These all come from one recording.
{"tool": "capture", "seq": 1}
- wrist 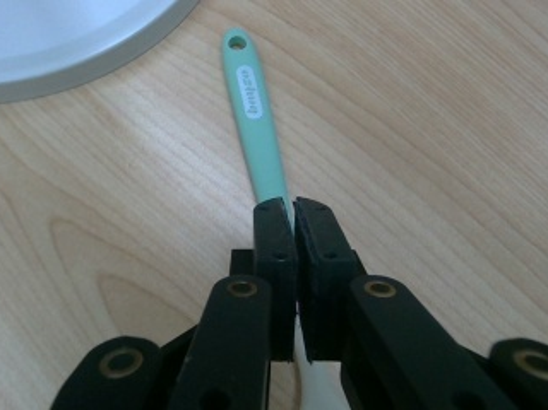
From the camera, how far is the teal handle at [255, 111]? 0.150 m
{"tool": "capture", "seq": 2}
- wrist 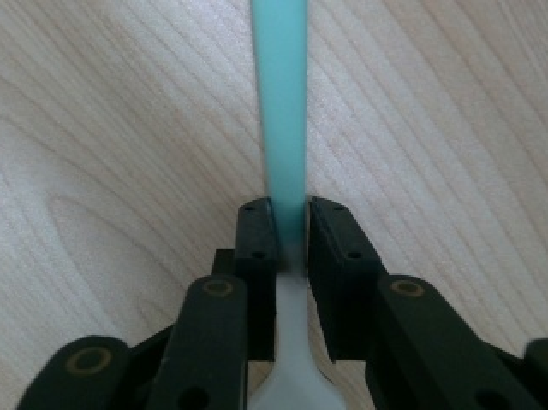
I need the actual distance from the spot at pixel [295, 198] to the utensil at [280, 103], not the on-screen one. 0.024 m
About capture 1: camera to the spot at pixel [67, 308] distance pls 0.129 m
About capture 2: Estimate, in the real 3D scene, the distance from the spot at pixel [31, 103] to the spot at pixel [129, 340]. 0.075 m
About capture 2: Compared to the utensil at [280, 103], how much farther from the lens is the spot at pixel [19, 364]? 0.024 m
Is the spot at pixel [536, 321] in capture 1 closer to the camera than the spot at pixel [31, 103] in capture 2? No
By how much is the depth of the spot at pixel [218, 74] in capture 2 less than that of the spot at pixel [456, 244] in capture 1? 0.049 m
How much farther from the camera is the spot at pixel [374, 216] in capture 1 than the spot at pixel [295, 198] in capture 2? 0.055 m
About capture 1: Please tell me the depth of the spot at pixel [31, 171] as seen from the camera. 0.139 m
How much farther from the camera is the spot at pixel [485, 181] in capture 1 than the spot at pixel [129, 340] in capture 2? 0.046 m
